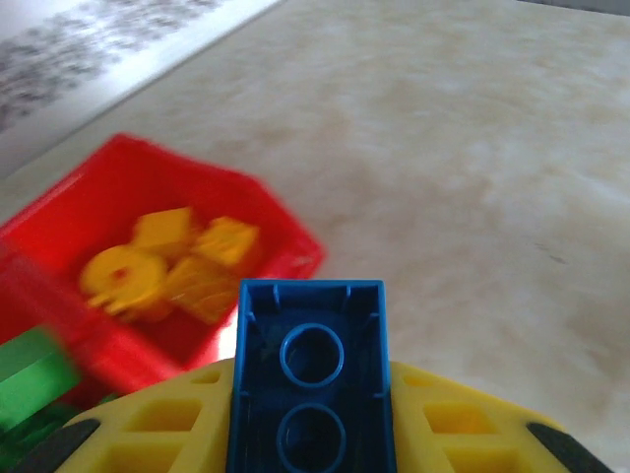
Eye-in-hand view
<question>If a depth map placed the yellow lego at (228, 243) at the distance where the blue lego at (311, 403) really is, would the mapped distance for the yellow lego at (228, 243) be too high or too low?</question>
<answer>too low</answer>
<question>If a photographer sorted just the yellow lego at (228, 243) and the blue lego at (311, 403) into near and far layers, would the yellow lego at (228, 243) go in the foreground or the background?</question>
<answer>the background</answer>
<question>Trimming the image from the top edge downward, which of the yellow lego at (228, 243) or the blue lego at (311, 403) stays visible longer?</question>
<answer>the blue lego</answer>
